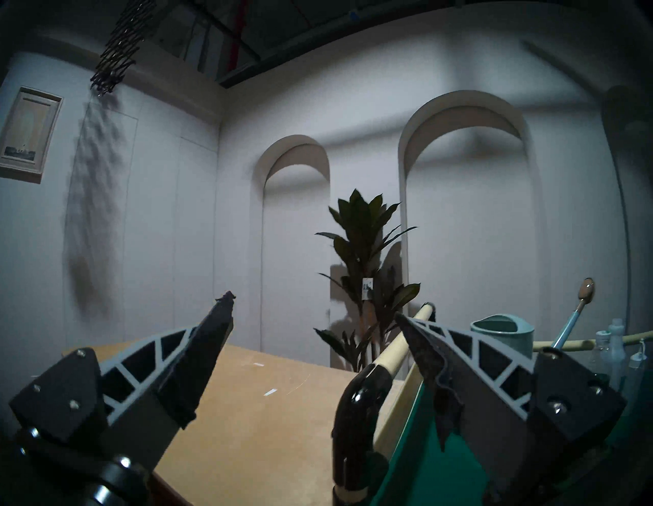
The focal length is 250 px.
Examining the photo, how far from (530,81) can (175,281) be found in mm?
2952

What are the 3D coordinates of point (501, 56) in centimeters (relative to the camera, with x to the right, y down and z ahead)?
(118.0, -127.4, 128.0)

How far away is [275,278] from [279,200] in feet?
2.372

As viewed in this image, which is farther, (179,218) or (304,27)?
(304,27)

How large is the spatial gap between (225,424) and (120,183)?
1898 mm

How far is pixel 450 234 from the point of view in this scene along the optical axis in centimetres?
157.2

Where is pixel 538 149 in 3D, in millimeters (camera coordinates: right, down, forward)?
(1234, -578, 1187)

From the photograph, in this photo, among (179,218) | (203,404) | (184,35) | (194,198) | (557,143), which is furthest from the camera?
(184,35)

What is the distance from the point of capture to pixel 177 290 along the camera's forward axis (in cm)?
201.1

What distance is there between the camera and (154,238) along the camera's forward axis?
6.062ft

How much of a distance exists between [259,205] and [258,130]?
0.701 meters

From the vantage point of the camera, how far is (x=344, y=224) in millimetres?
1373

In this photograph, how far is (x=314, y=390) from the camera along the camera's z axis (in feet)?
2.179

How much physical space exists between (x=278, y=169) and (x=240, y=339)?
1597mm

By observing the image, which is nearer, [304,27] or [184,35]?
[184,35]

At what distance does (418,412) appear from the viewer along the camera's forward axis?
0.494 metres

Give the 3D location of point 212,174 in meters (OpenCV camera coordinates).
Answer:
(-1.073, -0.755, 2.360)

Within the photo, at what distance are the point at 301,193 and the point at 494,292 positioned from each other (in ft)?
5.322

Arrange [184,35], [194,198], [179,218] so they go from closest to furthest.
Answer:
1. [179,218]
2. [194,198]
3. [184,35]

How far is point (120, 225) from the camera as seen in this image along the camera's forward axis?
161.2cm

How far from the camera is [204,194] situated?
2272mm

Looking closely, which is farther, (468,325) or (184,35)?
(184,35)

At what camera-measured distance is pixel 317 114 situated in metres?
1.921
